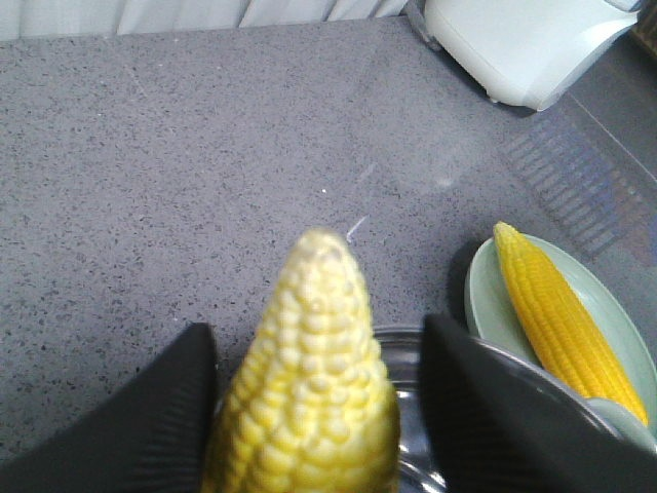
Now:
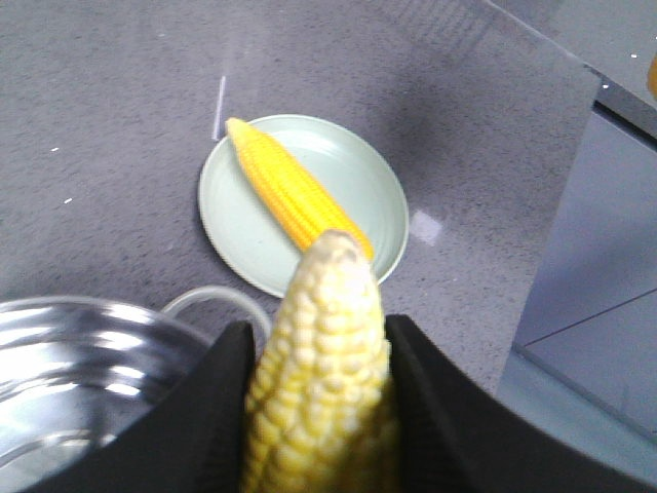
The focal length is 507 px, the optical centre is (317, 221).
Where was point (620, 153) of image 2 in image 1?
out of view
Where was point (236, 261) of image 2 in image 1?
hidden
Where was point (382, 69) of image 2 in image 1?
[602, 231]
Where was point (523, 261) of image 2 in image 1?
out of view
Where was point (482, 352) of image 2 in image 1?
out of view
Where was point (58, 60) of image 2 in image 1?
[337, 114]
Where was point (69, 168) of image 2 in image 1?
[339, 215]
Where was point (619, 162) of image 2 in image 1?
out of view
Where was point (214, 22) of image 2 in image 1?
[462, 133]
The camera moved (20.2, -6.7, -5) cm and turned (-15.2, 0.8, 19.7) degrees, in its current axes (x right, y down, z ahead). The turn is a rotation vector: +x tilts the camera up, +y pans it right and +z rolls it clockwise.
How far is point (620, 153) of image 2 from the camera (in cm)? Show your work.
In image 1: out of view, so can't triangulate
Estimated depth ≈ 82.8 cm
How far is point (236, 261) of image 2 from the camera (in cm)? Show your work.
In image 1: hidden, so can't triangulate
Estimated depth ≈ 41.4 cm
